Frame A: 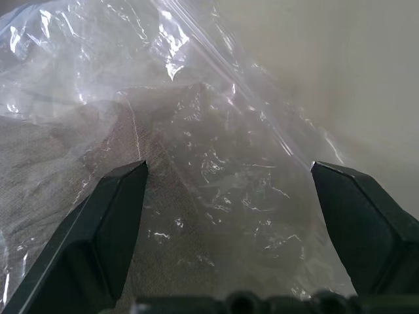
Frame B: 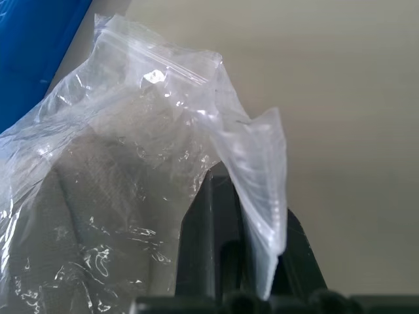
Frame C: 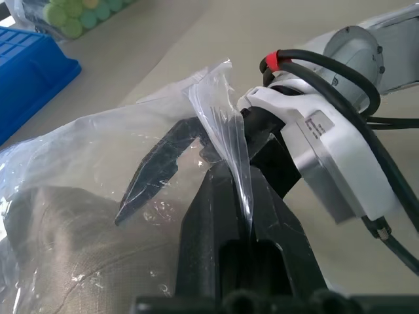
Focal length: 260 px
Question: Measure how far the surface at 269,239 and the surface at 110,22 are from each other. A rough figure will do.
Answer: 21 inches

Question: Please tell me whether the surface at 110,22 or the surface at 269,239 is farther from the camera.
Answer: the surface at 110,22

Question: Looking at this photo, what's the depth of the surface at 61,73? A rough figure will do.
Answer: 14 inches

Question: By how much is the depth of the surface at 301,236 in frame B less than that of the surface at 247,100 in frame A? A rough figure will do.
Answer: 2 inches

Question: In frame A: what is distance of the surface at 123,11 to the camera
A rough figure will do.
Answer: 5 inches

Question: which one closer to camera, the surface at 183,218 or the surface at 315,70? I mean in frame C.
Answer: the surface at 183,218

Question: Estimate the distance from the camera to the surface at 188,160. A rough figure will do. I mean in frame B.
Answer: 4 inches

